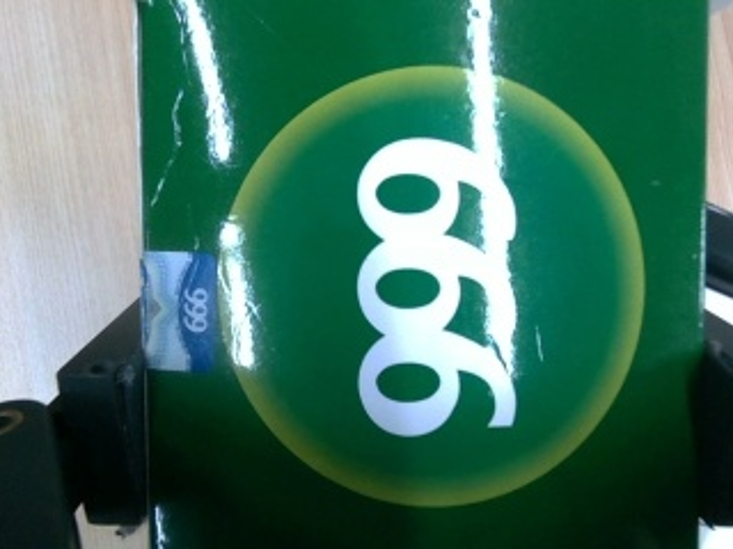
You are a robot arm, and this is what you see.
How far away does pixel 120,433 sit from the point where this was shot?
[1] 0.060 meters
[2] 0.028 meters

1

I'd like to know the distance between pixel 420,502 and the glossy green box at 418,284.
[1] 0.026 meters
[2] 0.042 meters

1

Of pixel 72,268 and pixel 248,264, which lies nearer to the camera?
[1] pixel 248,264
[2] pixel 72,268

1

How far from the camera would you say pixel 85,35 is?
[1] 0.232 meters
[2] 0.487 meters
[3] 0.336 meters
[4] 0.706 meters

1

Pixel 399,287 is it farther from camera than pixel 49,207?
[1] Yes
[2] No

2

I'd like to know the distance between pixel 120,433 and pixel 85,35.
[1] 0.416 meters
[2] 0.240 meters
[3] 0.723 meters
[4] 0.138 meters

2

